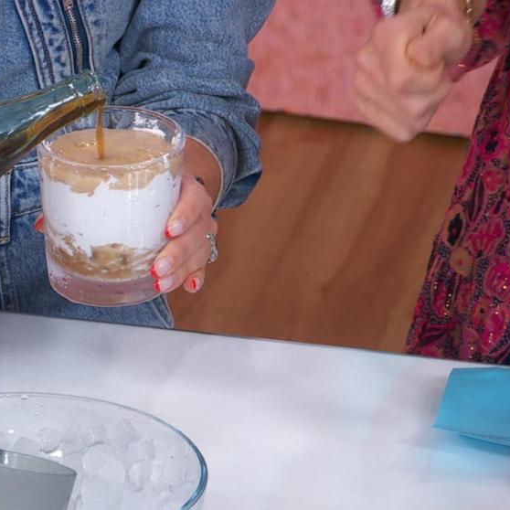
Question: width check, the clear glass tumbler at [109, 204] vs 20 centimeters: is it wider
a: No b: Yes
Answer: a

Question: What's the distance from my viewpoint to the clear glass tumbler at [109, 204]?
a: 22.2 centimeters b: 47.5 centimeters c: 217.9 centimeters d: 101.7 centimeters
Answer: d

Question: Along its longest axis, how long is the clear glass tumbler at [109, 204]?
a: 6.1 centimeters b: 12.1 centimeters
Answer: b

